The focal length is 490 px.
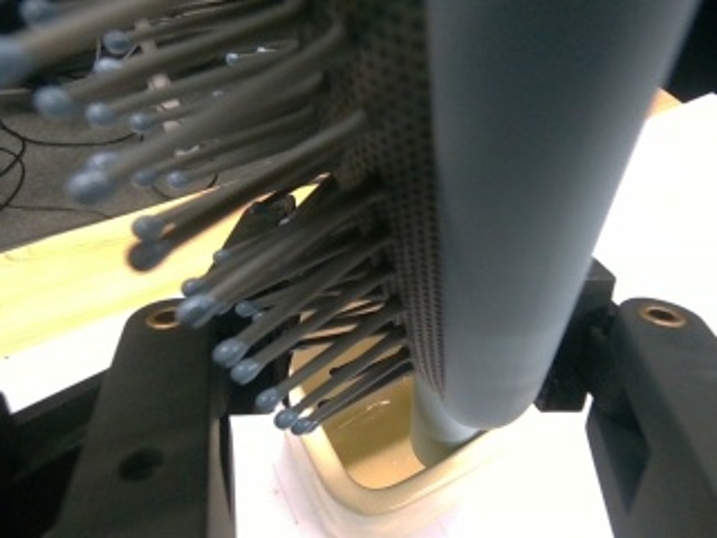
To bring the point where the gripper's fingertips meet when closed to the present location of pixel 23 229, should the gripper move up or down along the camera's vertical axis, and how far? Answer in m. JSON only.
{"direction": "up", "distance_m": 0.091}

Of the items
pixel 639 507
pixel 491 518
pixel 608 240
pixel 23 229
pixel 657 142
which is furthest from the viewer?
pixel 23 229

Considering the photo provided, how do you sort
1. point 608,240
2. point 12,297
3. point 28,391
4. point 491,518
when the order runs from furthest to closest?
point 608,240 → point 12,297 → point 28,391 → point 491,518

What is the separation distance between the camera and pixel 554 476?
249 millimetres

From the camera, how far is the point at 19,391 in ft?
0.87

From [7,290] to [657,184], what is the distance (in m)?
0.48

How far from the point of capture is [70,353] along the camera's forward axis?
0.913 ft

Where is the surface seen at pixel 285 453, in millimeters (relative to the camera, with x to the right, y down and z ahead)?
(-37, 95, 250)

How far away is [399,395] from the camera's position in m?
0.26

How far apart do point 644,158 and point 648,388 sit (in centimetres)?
40.1

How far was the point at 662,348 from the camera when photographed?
71 mm

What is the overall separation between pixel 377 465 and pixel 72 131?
153.7 cm

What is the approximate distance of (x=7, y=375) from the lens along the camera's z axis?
26.9cm

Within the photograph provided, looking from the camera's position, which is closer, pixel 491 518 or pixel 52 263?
pixel 491 518

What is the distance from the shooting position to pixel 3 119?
1441 mm

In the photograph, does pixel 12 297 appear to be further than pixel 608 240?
No

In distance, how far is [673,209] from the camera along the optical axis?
365 millimetres

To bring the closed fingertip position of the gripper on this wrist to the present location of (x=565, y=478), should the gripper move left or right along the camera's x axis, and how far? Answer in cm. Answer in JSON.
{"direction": "right", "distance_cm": 10.1}

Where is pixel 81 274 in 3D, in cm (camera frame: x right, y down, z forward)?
(-18.7, 0.4, 33.1)

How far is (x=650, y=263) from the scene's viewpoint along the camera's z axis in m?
0.34

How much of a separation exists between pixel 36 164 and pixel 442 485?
60.82 inches

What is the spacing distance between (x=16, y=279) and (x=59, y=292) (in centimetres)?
3.3

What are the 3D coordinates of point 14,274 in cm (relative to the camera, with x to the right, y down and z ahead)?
(-23.2, 0.4, 32.9)

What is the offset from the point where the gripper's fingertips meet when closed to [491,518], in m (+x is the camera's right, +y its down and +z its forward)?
(0.059, 0.127, 0.128)

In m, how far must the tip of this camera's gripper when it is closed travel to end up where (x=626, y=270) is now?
0.28

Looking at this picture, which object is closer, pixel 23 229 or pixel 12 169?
pixel 23 229

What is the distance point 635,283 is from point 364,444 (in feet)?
0.70
